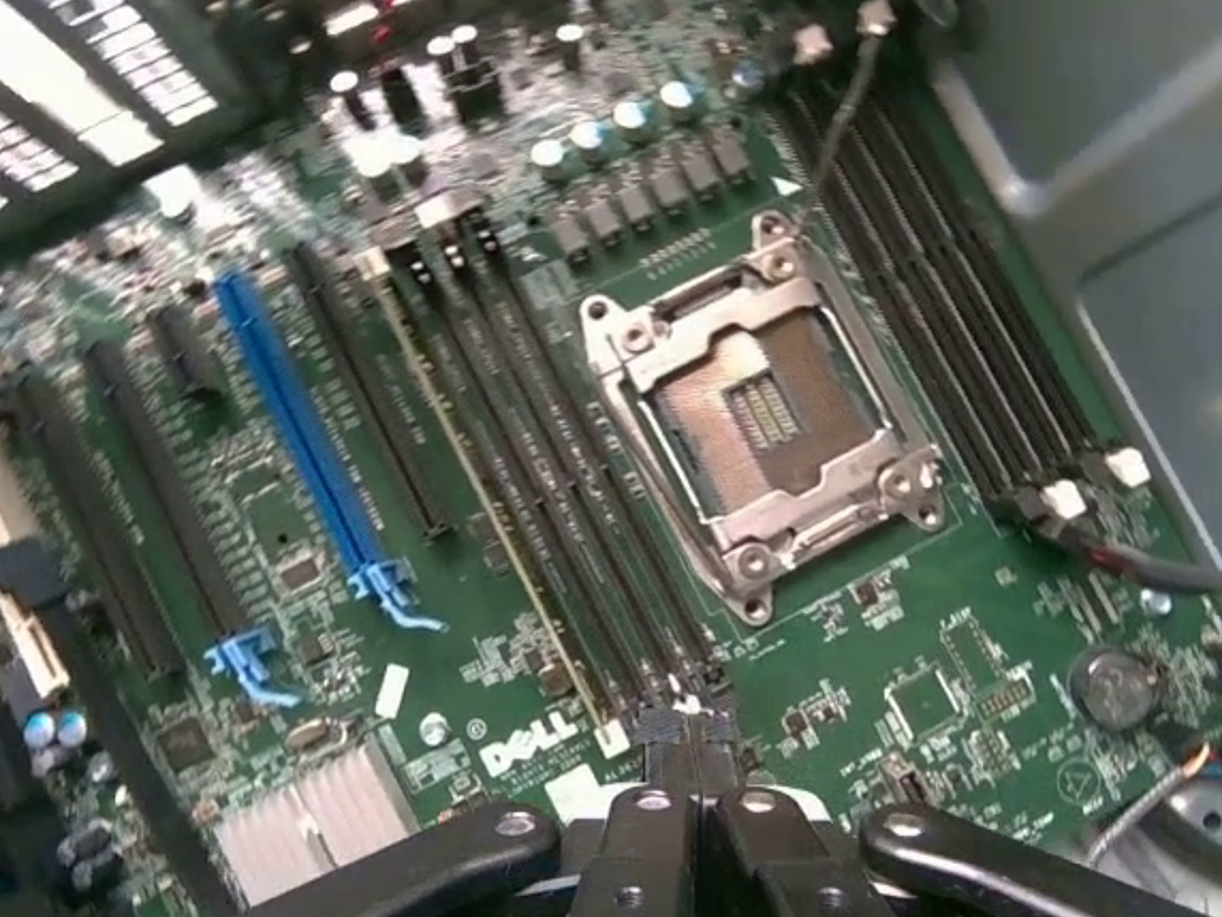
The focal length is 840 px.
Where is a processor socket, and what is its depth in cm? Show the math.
Pixel: (757, 400)
Opposite edges: (690, 282), (835, 546)
Apparent span = sqrt((835 - 690)^2 + (546 - 282)^2) = 301 px
Physical span ≈ 8.4 cm
Depth = focal length * physical span / apparent span = 840 * 8.4 / 301 = 23.4 cm
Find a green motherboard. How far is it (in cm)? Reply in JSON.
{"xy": [904, 667], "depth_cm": 23.5}
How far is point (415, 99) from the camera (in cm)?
24.0
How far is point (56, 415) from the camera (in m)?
0.23
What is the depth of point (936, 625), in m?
0.24
